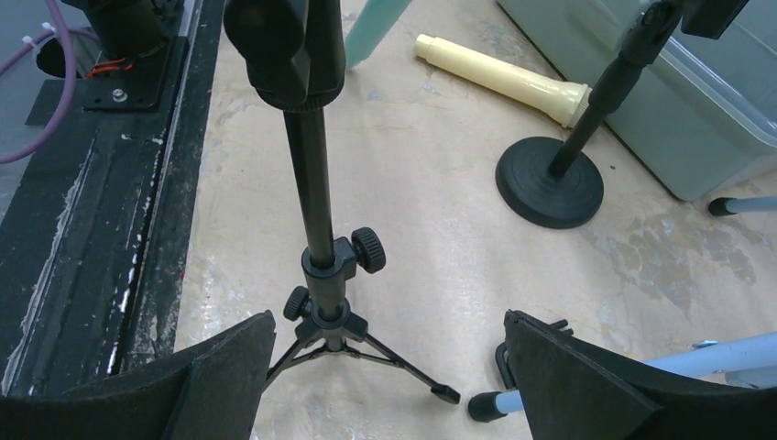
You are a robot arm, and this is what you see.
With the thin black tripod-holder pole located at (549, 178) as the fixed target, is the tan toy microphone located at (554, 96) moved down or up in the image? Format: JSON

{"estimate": "down"}

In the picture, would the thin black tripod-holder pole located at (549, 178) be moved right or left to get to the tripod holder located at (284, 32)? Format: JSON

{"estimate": "left"}

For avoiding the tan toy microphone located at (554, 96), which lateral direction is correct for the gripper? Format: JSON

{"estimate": "left"}

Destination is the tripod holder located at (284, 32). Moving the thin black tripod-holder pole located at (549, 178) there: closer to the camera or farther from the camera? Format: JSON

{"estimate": "closer"}

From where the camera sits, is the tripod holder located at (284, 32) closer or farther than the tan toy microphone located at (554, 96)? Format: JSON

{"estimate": "closer"}

